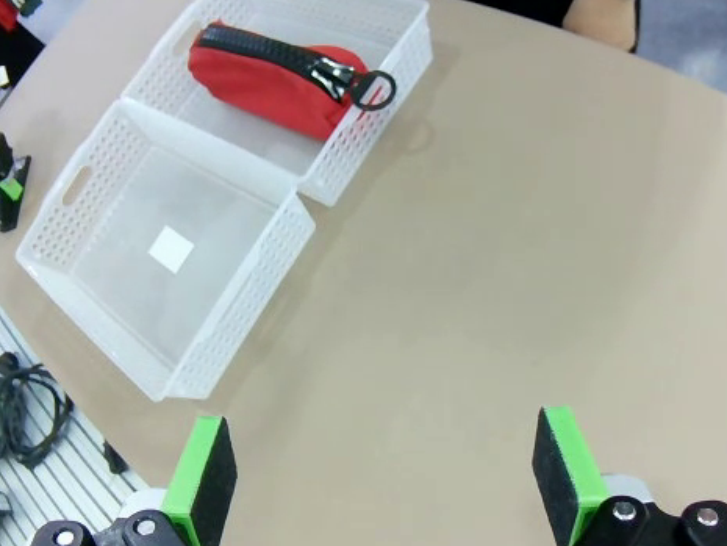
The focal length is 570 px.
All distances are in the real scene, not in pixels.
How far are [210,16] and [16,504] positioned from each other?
75.0 centimetres

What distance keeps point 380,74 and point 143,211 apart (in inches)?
12.46

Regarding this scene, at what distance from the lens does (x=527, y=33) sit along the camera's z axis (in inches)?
20.84

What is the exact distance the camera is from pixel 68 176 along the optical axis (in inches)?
22.53

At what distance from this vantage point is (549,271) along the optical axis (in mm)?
445

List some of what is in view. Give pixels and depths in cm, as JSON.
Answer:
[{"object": "pouch", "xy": [275, 75], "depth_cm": 50.1}]

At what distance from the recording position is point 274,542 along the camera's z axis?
1.439 ft

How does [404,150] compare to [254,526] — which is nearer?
[254,526]

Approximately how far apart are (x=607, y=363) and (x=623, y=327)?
31mm

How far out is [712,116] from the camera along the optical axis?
43.7 centimetres

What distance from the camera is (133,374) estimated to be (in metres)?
0.452

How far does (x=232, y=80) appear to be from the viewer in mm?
558

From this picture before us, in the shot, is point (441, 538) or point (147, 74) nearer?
point (441, 538)

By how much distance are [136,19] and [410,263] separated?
0.608m

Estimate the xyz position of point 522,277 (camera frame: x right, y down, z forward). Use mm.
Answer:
(129, 4, 450)

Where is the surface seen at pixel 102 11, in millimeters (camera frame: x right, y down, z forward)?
(-440, -434, 814)

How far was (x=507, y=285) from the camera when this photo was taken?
0.452 m

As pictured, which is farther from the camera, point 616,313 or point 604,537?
point 616,313
